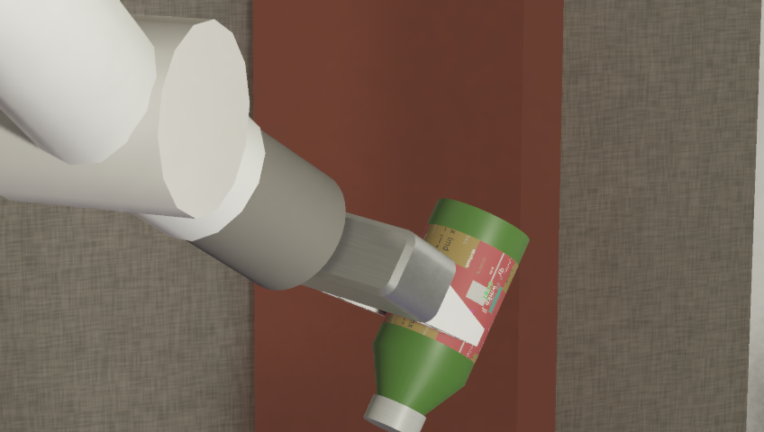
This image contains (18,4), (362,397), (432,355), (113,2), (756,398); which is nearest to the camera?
(18,4)

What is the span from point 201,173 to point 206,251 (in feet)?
0.276

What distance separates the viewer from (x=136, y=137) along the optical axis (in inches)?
44.20

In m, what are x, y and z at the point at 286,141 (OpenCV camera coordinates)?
(-0.144, -0.113, 3.967)

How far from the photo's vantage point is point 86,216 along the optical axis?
4005 mm

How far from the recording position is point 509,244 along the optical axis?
53.28 inches

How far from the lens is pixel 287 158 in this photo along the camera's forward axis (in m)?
1.232

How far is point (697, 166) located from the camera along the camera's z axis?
4.400m

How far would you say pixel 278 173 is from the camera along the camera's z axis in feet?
4.001

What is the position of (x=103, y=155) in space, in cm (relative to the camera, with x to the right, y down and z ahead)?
(-12.0, -2.6, 112.9)

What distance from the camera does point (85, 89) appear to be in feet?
3.472

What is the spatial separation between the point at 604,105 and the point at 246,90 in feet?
10.330

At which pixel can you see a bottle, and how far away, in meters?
(432, 354), 1.336 meters

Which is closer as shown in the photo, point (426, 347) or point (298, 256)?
point (298, 256)

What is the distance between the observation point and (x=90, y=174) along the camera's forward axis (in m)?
1.142

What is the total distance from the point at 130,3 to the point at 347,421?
71.7cm

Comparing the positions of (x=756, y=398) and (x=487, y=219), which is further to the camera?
(x=756, y=398)

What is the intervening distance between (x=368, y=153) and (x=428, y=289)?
262.7 centimetres
